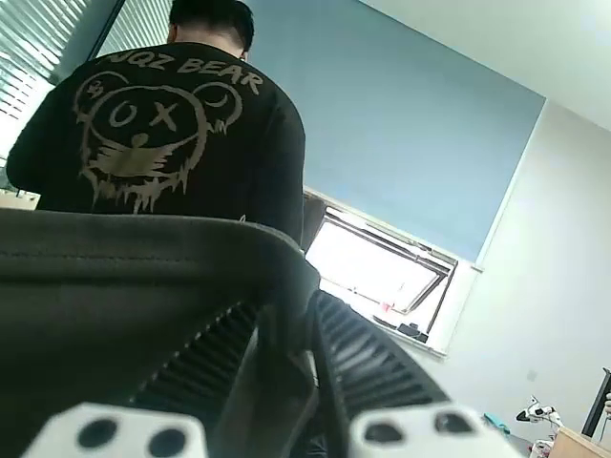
depth from camera for pixel (455, 127)
[1] 591 cm
[2] 384 cm
[3] 162 cm
[4] 249 cm
Answer:
[4]
How far from the camera would you say pixel (479, 15) is?
[1] 224 cm
[2] 382 cm
Answer:
[1]
distance camera pixel (283, 64)
[1] 172 cm
[2] 243 cm
[3] 343 cm
[4] 122 cm
Answer:
[2]
